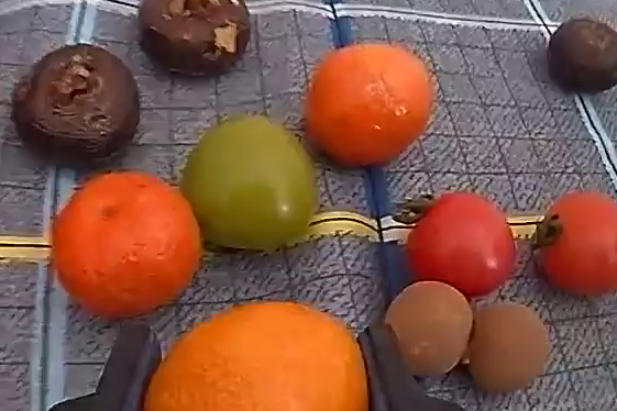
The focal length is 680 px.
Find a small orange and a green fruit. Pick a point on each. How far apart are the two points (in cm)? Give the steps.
Small orange: at (125, 246), depth ≈ 16.2 cm
Green fruit: at (248, 186), depth ≈ 17.8 cm
Offset across the image ≈ 3.3 cm
Depth offset = 17.8 - 16.2 = 1.6 cm
Distance = sqrt(offset across the image^2 + depth offset^2) = sqrt(3.3^2 + 1.6^2) = 3.7 cm
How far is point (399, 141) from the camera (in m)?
0.21
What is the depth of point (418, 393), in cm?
9.6
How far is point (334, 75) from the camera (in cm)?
20.3
